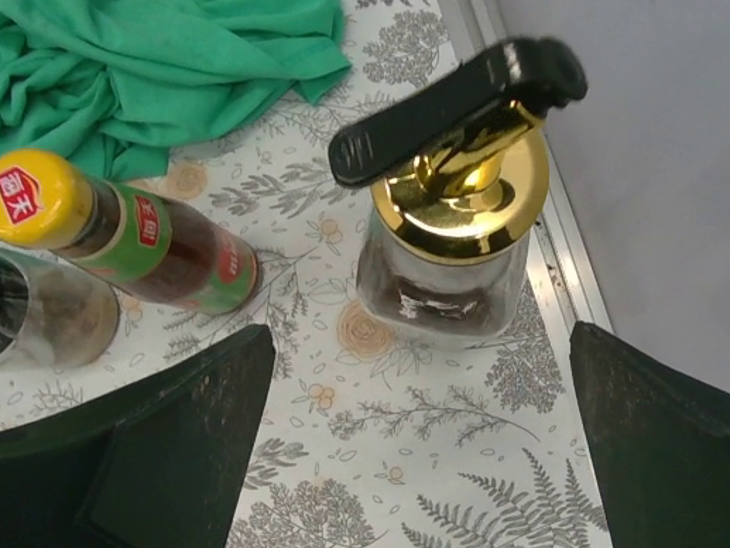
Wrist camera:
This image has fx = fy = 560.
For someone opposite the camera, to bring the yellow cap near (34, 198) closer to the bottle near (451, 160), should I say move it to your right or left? left
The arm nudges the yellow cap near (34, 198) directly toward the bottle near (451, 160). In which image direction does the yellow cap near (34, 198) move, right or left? right
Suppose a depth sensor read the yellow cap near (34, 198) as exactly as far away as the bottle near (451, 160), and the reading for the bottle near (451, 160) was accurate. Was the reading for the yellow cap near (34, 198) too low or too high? too low
